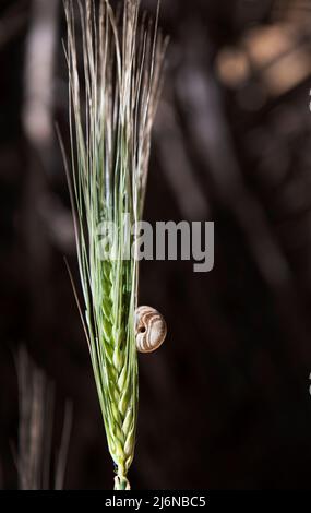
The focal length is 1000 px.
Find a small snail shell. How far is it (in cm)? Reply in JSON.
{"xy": [150, 329], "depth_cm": 26.7}
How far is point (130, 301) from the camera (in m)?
0.25
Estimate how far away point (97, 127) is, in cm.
24.8
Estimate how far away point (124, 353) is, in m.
0.25
